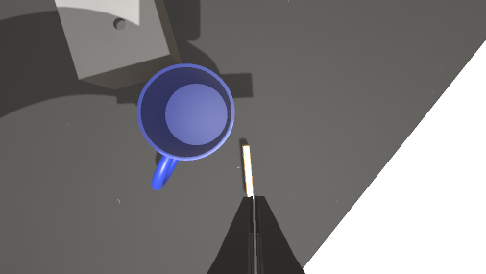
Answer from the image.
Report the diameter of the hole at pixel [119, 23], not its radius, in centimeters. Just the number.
1.0
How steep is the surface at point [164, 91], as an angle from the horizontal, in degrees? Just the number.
86
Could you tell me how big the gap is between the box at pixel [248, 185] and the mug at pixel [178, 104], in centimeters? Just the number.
2.1
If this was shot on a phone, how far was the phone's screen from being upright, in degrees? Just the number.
86
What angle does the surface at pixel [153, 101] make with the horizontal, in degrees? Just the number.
87
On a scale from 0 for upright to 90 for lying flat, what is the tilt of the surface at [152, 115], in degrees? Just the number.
3
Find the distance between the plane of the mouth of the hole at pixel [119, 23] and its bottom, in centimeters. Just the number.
0.6
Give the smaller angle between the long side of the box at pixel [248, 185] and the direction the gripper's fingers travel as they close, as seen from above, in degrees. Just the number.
87
